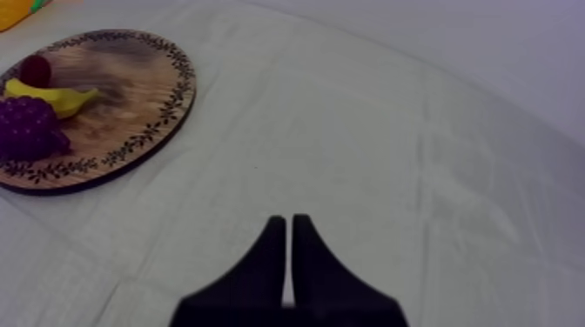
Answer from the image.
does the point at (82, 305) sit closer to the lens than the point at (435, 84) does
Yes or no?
yes
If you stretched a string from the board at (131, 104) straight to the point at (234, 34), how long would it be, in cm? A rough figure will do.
23 cm
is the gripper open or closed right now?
it's almost closed, with just a narrow gap between the fingers.
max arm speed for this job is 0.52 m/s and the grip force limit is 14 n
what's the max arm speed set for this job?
0.52 m/s
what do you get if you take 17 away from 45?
45 minus 17 is 28.
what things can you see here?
there's a round wooden board with a banana, a bunch of purple grapes and a dark red round thing on it, plus part of something orange and green in the corner, a white cloth and the black gripper fingers.
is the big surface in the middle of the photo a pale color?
yes, it's a whitish color.
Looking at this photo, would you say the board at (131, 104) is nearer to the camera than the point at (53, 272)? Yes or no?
no
